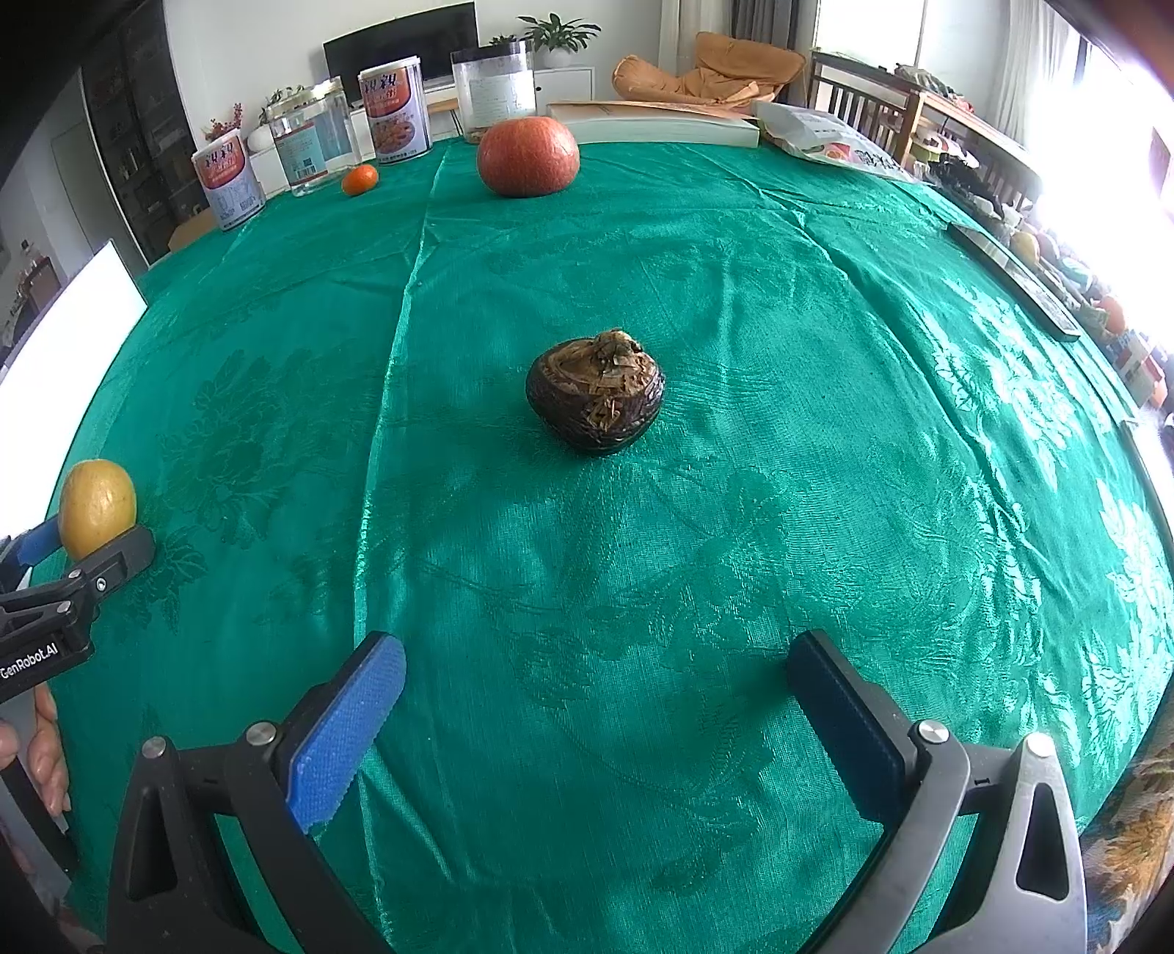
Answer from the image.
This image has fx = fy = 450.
The book vs the dark brown withered fruit @ (596, 390), which is nearer the lens?
=> The dark brown withered fruit, by the look of it.
Determine the physical width of the dark brown withered fruit @ (596, 390). Measure in cm.
=> I'd estimate 3.6 centimetres.
What's the distance from my viewpoint to the small tangerine, in cm?
=> Maybe 28.1 centimetres.
Give me the range from the camera to the orange-red pumpkin-like fruit @ (527, 155). Measure in cm.
=> The orange-red pumpkin-like fruit @ (527, 155) sits about 21.7 centimetres away.
